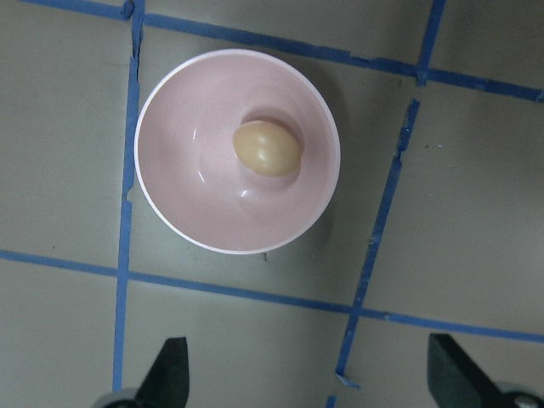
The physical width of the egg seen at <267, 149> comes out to 5.7 cm.
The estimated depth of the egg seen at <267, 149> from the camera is 31.5 cm.
